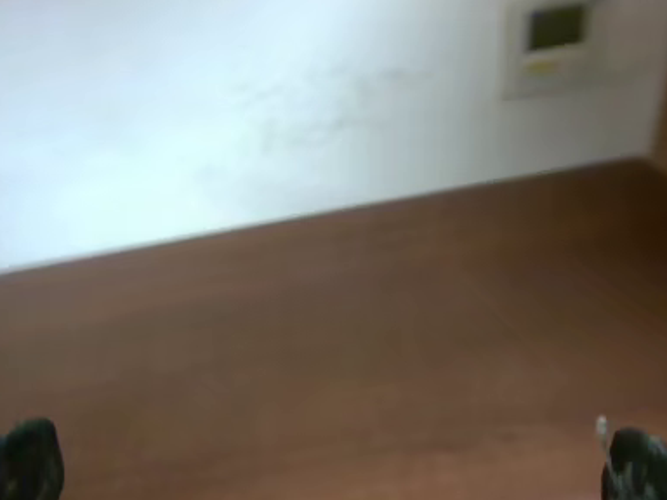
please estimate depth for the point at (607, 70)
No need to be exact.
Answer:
Maybe 0.76 m.
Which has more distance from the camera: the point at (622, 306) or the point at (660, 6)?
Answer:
The point at (660, 6), by depth.
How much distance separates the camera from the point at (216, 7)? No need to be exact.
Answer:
Depth: 0.65 m.
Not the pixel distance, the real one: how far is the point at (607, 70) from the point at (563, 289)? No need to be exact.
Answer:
Close to 0.33 m.
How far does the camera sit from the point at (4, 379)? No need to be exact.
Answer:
Estimated at 0.64 m.
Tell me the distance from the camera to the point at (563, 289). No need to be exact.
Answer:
Looks like 0.65 m.
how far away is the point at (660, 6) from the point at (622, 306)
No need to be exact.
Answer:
Roughly 0.40 m in a straight line.
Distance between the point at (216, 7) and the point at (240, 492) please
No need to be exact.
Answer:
Just about 0.52 m.
